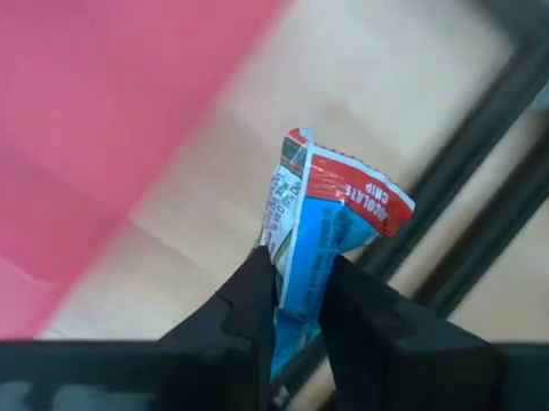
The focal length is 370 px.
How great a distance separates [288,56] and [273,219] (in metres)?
0.17

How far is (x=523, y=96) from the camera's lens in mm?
249

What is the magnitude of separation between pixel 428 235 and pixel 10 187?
0.28 meters

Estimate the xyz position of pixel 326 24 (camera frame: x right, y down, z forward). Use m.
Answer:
(0.032, -0.112, 0.232)

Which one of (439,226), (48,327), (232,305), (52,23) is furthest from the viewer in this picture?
(439,226)

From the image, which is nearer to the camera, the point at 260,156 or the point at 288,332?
the point at 288,332

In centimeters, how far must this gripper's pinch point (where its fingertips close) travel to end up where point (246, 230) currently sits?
14.1

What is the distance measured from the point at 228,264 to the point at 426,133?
6.34 inches

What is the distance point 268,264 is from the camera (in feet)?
0.30

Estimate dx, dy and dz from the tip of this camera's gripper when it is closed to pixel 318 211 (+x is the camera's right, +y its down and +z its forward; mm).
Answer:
(6, -17, -27)

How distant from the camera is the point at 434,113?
0.26 m

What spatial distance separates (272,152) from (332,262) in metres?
0.16

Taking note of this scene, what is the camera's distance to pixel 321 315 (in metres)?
0.09

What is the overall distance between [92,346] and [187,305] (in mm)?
227

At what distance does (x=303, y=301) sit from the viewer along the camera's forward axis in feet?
0.28

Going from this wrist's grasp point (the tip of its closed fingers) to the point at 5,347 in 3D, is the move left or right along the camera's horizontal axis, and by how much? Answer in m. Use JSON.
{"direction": "left", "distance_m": 0.029}

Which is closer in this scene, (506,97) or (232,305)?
(232,305)

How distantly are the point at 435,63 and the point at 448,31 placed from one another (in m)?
0.02

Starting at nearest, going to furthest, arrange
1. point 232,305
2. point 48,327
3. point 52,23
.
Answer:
point 232,305 < point 52,23 < point 48,327

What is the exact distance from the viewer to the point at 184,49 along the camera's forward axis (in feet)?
0.72

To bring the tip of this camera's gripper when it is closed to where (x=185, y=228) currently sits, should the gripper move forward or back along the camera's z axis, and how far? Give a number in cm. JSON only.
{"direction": "forward", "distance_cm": 13.2}

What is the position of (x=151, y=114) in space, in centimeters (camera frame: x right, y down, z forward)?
(-7.6, -5.6, 22.3)

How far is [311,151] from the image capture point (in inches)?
3.37

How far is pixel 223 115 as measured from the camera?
0.23 metres

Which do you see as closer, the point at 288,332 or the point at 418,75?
the point at 288,332

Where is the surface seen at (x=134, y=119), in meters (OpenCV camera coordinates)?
(-0.086, -0.053, 0.222)

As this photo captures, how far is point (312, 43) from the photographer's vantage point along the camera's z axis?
0.23 metres
